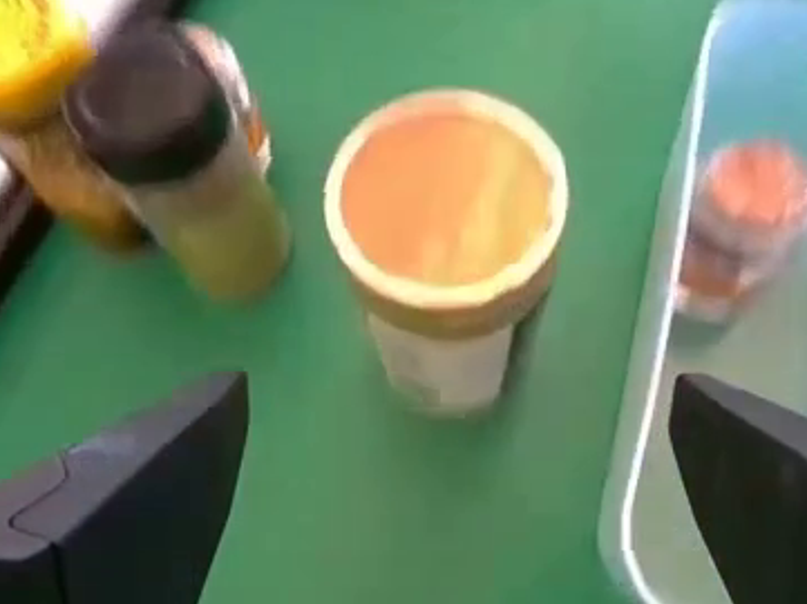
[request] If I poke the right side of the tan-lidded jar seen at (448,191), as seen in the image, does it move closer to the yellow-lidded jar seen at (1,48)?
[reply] Yes
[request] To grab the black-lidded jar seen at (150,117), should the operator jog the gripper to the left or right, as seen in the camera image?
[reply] Left
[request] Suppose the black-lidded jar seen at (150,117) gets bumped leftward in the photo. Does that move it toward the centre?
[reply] No
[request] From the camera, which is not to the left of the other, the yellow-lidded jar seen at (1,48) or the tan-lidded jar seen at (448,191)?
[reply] The tan-lidded jar
